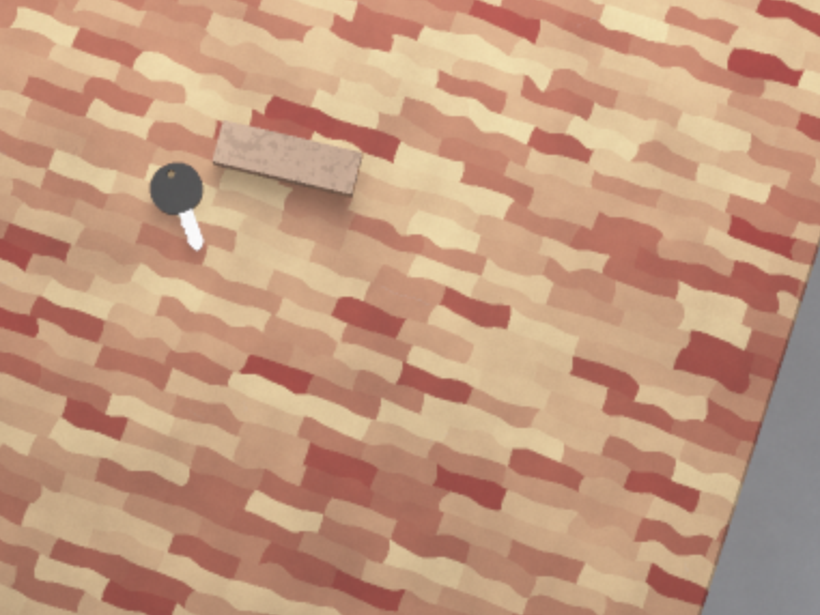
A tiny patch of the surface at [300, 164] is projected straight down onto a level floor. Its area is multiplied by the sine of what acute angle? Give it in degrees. 90°
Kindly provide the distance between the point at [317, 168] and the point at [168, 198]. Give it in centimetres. 7.6 centimetres
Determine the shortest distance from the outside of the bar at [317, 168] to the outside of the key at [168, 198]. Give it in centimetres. 0.9 centimetres
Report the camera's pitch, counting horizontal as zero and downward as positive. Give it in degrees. 80°
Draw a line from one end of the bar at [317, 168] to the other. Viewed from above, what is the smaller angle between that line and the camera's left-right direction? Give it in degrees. 14°
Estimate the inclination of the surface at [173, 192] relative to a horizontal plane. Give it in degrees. 0°
